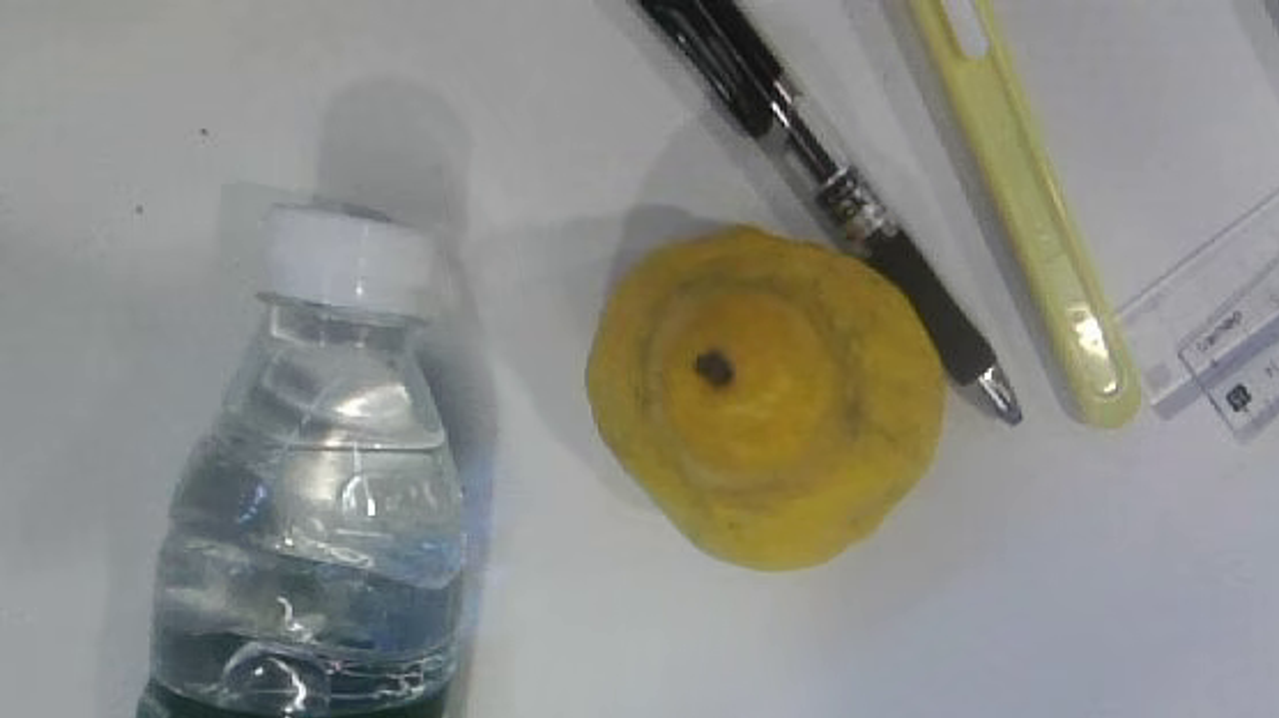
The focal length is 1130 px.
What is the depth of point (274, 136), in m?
0.247
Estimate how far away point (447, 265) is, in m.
0.256
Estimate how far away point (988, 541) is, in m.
0.282
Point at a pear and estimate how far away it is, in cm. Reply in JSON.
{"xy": [764, 392], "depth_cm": 18.3}
